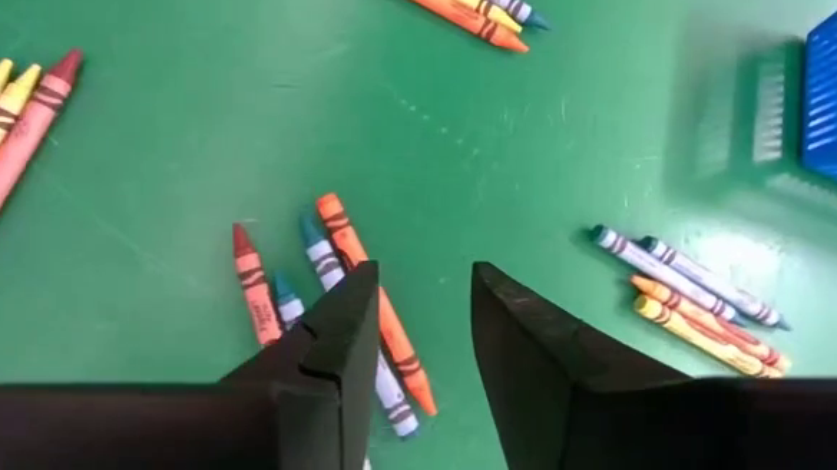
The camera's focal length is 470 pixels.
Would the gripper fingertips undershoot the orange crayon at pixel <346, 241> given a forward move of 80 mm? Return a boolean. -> false
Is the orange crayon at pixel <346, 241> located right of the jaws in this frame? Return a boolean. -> false
